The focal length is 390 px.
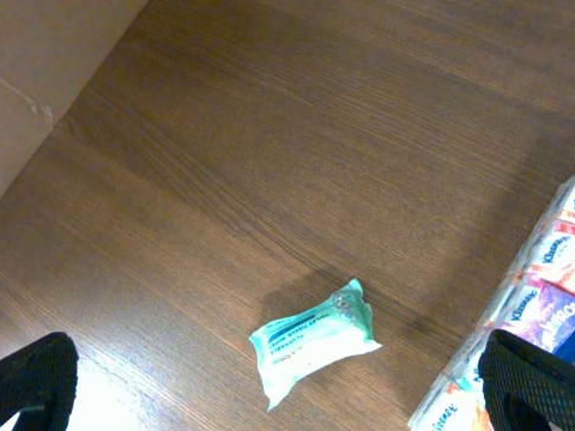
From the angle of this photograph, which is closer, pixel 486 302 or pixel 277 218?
pixel 486 302

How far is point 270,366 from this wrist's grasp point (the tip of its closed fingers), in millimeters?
270

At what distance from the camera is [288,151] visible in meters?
0.446

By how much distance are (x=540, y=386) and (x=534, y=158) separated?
39.3 cm

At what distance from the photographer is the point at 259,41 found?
0.500 metres

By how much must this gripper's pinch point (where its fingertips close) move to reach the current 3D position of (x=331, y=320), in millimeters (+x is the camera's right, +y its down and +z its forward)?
(38, 59, 247)

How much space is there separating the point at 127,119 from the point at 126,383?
1.047 ft

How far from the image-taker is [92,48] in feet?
1.721

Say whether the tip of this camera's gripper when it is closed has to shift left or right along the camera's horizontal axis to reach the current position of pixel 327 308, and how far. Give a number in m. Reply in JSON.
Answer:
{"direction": "right", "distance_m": 0.036}

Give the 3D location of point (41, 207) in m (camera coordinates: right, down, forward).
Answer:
(-0.310, -0.010, 0.493)

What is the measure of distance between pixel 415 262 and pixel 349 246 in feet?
0.220

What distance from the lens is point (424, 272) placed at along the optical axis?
0.378m

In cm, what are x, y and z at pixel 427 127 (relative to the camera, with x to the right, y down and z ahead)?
(15.2, -9.6, 42.0)

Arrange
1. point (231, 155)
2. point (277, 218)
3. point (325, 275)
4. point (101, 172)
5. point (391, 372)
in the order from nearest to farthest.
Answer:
1. point (391, 372)
2. point (325, 275)
3. point (277, 218)
4. point (231, 155)
5. point (101, 172)

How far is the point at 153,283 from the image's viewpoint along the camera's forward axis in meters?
0.433

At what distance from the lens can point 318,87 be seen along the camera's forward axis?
1.516 ft

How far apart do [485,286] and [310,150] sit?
22.8cm

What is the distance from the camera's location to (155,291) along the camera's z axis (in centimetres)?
42.9

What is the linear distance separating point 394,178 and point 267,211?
14.1 cm

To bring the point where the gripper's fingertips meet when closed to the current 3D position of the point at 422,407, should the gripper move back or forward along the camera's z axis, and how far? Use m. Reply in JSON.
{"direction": "forward", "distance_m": 0.228}

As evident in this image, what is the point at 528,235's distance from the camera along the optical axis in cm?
36.7

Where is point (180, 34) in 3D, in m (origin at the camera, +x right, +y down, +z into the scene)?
(-0.146, -0.247, 0.531)

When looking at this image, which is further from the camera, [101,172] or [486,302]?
[101,172]

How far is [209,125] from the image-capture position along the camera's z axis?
0.478 meters

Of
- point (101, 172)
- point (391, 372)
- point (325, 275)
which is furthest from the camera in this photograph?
point (101, 172)

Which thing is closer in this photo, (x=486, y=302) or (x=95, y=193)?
(x=486, y=302)

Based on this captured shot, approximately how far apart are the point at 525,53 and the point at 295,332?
0.390 meters
